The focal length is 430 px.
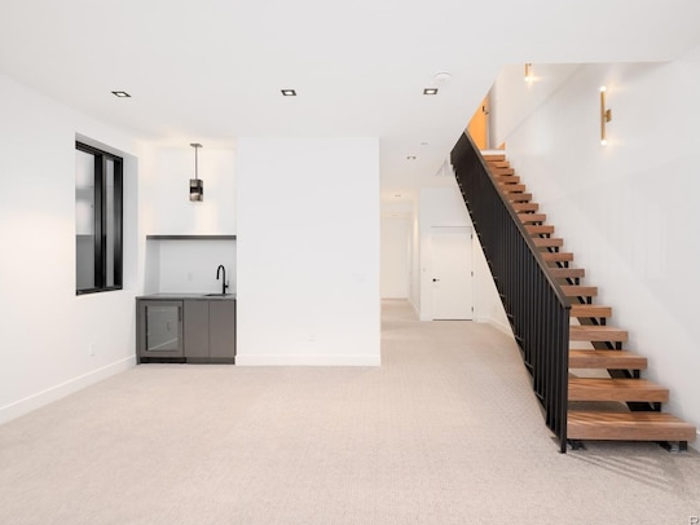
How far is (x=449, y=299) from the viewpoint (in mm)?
9304

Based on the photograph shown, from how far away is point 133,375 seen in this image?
5.06 m

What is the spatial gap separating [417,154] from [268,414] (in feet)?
14.1

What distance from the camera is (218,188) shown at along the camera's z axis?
19.9 feet

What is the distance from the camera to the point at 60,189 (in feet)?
14.0

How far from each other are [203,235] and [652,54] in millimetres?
5232

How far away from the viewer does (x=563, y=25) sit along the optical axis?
275cm

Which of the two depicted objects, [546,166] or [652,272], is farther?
[546,166]

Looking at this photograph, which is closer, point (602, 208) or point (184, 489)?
point (184, 489)

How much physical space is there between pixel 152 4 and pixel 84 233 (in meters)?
3.59

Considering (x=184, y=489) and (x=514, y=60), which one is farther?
(x=514, y=60)

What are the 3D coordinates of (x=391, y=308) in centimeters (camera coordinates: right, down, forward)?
(113, 124, 1156)

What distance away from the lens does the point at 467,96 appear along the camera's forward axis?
13.1 ft

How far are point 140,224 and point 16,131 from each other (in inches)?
79.1

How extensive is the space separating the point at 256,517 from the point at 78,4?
123 inches

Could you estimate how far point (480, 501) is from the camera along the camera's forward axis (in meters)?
2.40

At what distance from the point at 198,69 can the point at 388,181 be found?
5.48 metres

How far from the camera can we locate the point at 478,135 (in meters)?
9.53

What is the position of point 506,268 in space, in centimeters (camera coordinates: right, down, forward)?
(165, 6, 447)

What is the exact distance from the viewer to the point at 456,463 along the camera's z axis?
9.31ft

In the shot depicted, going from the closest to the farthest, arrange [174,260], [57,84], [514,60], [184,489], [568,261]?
1. [184,489]
2. [514,60]
3. [57,84]
4. [568,261]
5. [174,260]

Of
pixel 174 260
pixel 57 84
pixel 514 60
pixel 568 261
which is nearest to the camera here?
pixel 514 60

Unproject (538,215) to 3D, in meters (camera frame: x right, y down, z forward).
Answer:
(2.48, -0.62, 5.55)
